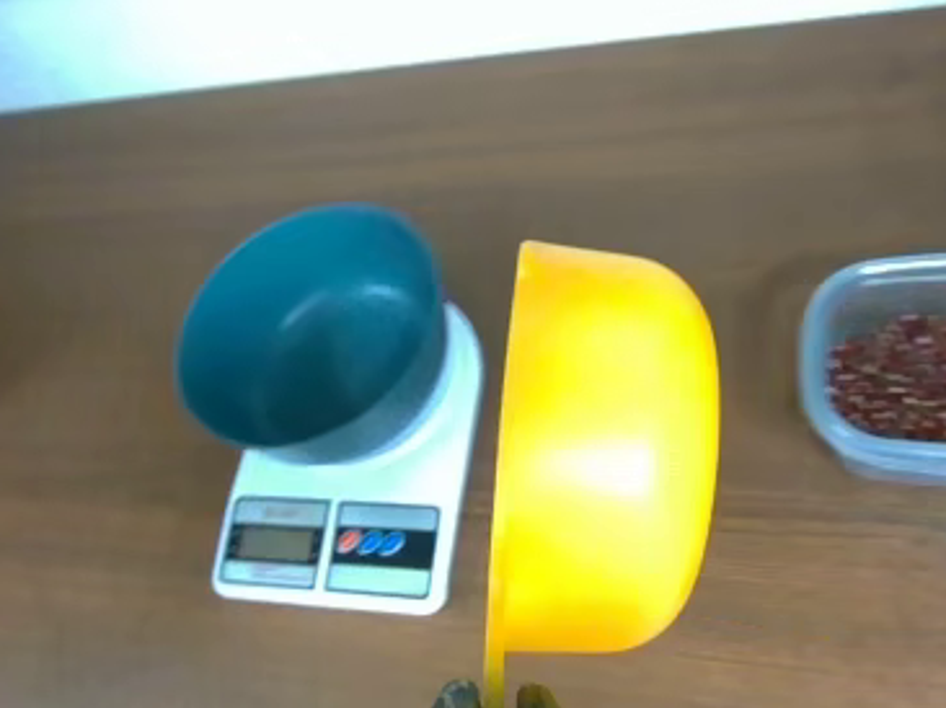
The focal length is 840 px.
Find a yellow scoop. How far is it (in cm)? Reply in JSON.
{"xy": [608, 432], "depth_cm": 9.9}
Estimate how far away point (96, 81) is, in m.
0.816
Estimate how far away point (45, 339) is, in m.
0.690
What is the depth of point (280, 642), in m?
0.509
